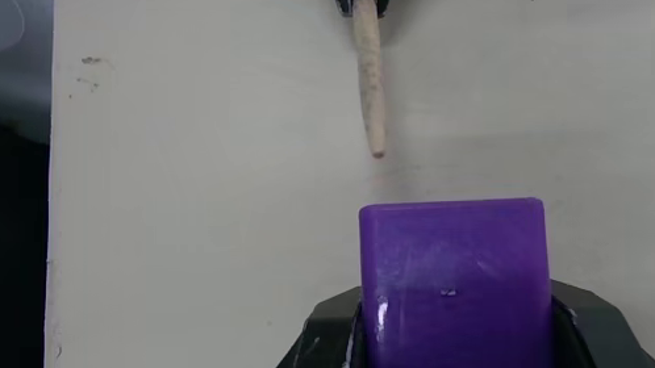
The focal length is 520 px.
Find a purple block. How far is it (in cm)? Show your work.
Location: (455, 276)
Endpoints: (363, 299), (550, 292)
Size in the image = √((550 − 363)² + (299 − 292)²) = 187 px
Physical size ≈ 2.9 cm
Depth = focal length × physical size / size in the image = 520 × 2.9 / 187 = 8.1 cm
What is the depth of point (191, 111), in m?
0.115
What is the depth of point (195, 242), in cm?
10.7
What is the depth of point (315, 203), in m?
0.108
